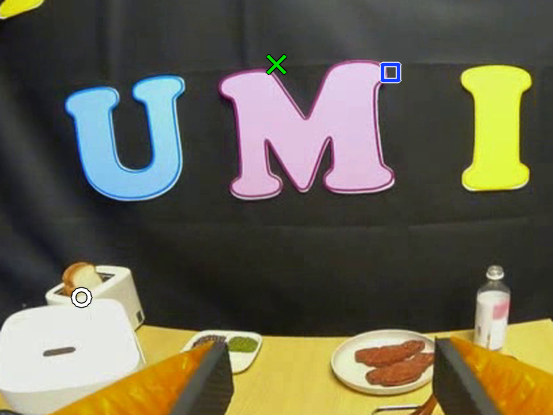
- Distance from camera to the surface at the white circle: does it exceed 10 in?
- Yes
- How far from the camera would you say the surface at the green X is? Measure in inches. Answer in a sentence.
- The z-distance from the camera to the surface at the green X is 33.4 in.
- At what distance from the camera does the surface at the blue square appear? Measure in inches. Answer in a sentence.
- The distance from the camera to the surface at the blue square is 32.1 in.
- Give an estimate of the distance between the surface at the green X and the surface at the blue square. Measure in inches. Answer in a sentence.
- The distance from the surface at the green X to the surface at the blue square is 9.6 in.
